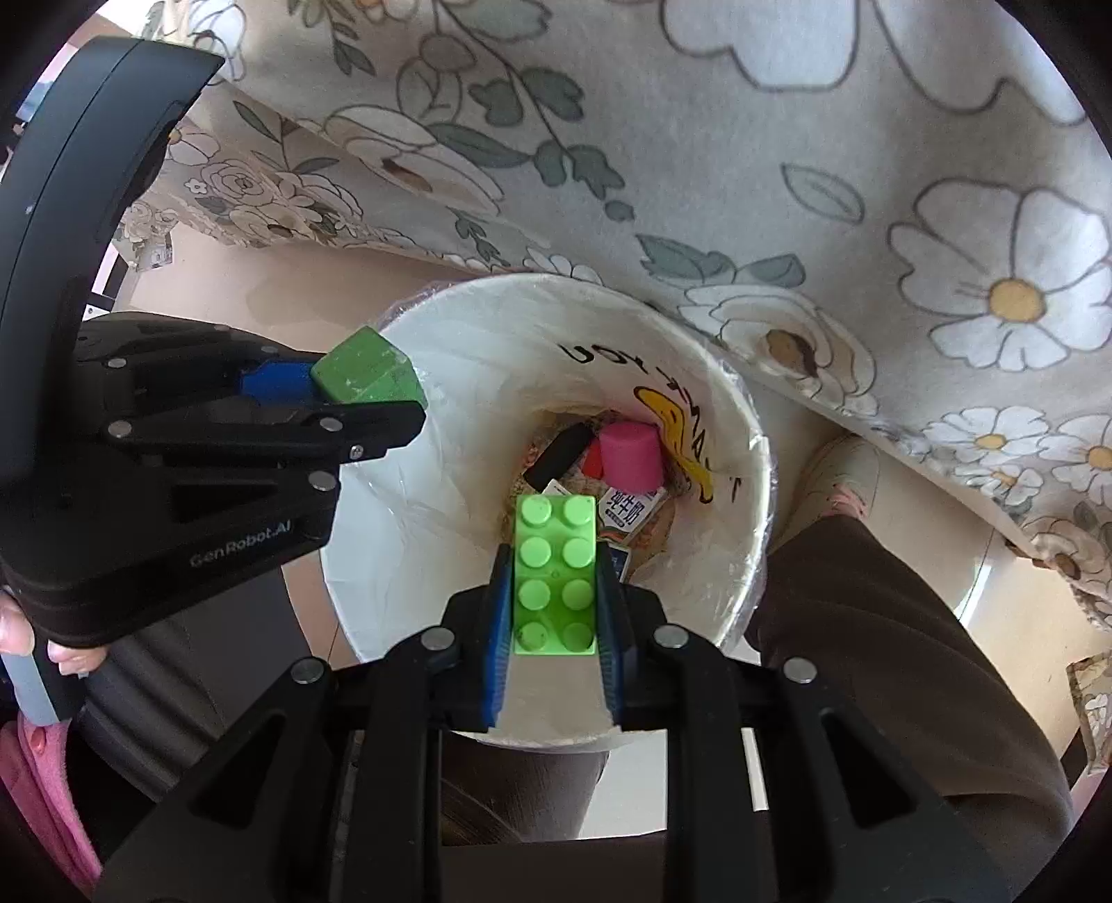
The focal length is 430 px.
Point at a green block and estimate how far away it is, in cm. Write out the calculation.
Location: (554, 528)
Endpoints: (554, 495), (554, 654)
Apparent span = 654 - 495 = 159 px
Actual span ≈ 4.1 cm
Depth = focal length * actual span / apparent span = 430 * 4.1 / 159 = 11.1 cm
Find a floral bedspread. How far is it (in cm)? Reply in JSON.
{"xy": [870, 196], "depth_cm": 4.9}
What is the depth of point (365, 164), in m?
0.131
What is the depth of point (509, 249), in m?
0.192
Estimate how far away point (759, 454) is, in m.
0.162
